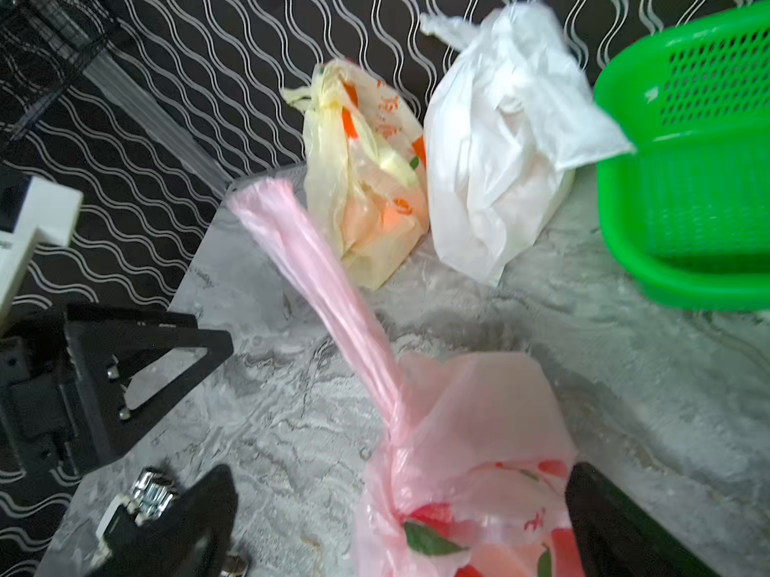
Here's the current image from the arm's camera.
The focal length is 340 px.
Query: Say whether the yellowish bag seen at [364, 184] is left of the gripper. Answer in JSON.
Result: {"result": true}
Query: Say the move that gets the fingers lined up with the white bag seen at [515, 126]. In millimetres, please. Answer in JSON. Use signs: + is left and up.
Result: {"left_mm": -97, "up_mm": 79}
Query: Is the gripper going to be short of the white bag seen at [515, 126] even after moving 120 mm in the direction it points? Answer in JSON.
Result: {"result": true}
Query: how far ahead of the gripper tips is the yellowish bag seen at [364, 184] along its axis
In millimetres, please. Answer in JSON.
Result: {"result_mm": 336}
